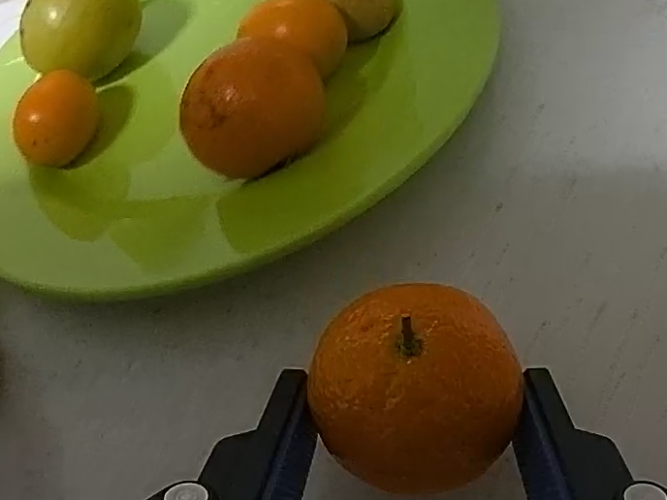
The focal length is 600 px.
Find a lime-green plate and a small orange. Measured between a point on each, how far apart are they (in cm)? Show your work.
Lime-green plate: at (139, 219), depth ≈ 16.4 cm
Small orange: at (413, 377), depth ≈ 9.9 cm
Gap in the image plane ≈ 8.6 cm
Depth gap = 16.4 − 9.9 = 6.5 cm
Distance = √(gap in the image plane² + depth gap²) = √(8.6² + 6.5²) = 10.8 cm
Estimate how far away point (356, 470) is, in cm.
10.4
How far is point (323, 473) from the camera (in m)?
0.129
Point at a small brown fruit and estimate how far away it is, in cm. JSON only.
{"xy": [369, 1], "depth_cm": 19.7}
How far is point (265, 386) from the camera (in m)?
0.143
